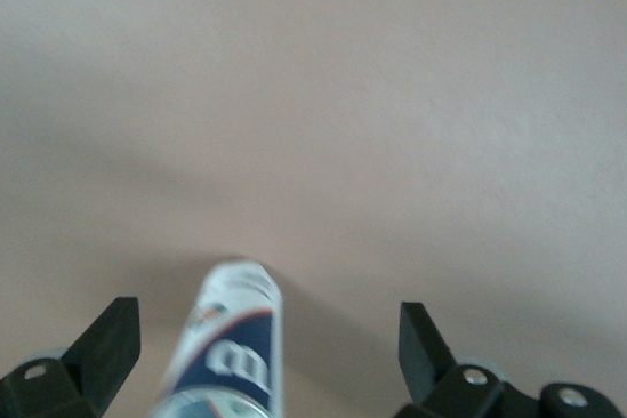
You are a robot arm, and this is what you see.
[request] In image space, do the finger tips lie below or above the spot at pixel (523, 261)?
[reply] Below
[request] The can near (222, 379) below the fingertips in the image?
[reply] Yes
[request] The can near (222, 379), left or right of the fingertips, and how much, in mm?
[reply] Left: 34 mm
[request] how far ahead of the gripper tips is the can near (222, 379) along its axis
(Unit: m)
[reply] Around 0.087 m
